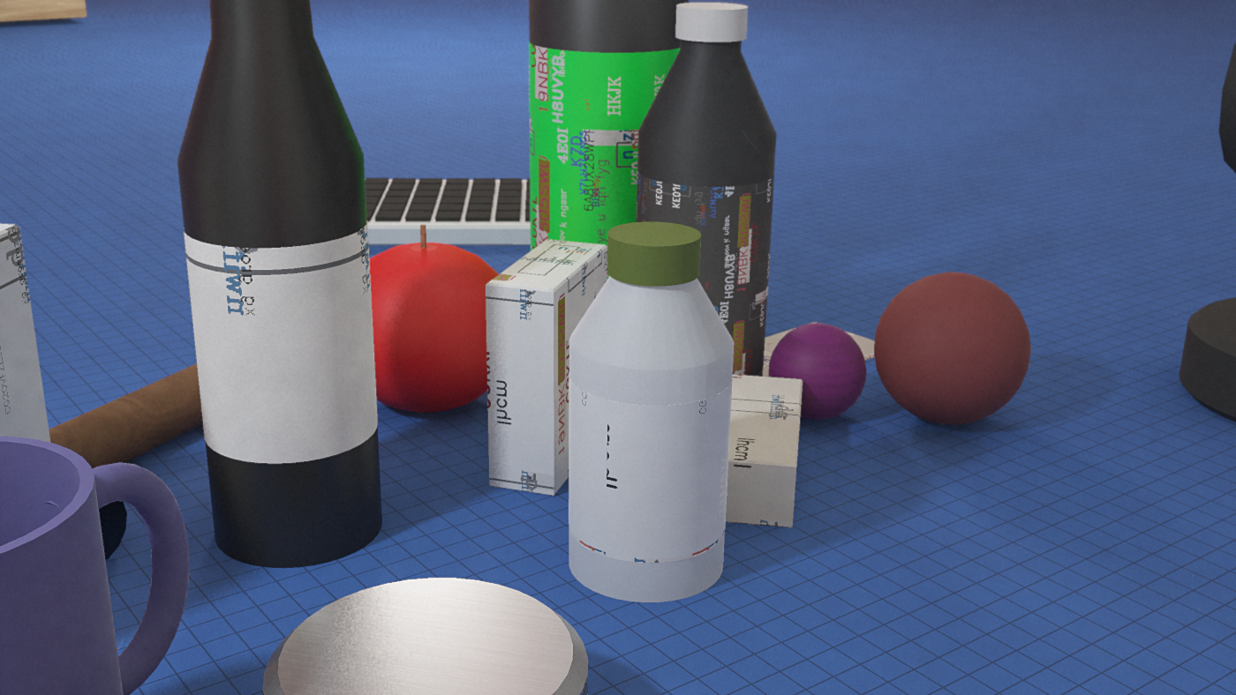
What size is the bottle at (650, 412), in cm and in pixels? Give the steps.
Real span ≈ 12.6 cm
Opposite edges: (649, 602), (652, 221)
Span in the image = √((652 - 649)² + (602 - 221)²) = 381 px
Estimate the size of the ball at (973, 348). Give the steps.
Real span ≈ 6.5 cm
Opposite edges: (874, 348), (1030, 348)
Span in the image = 1030 - 874 = 156 px
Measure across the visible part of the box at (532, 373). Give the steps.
Real span ≈ 10.3 cm
Opposite edges: (514, 490), (553, 239)
Span in the image = √((553 - 514)² + (490 - 239)²) = 254 px
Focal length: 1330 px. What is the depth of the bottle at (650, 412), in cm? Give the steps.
Depth = focal length × real span / span in the image = 1330 × 12.6 / 381 = 44.0 cm
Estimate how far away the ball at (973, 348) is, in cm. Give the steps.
Depth = focal length × real span / span in the image = 1330 × 6.5 / 156 = 55.4 cm
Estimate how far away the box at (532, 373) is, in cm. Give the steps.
Depth = focal length × real span / span in the image = 1330 × 10.3 / 254 = 53.9 cm
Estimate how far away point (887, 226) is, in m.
0.909
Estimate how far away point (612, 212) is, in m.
0.629
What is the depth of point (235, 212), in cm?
41.6
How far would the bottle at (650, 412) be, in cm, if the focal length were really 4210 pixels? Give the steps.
Depth = focal length × real span / span in the image = 4210 × 12.6 / 381 = 139.2 cm
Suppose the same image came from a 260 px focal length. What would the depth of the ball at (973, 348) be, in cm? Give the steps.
Depth = focal length × real span / span in the image = 260 × 6.5 / 156 = 10.8 cm
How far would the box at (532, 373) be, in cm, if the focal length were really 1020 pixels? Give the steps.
Depth = focal length × real span / span in the image = 1020 × 10.3 / 254 = 41.4 cm
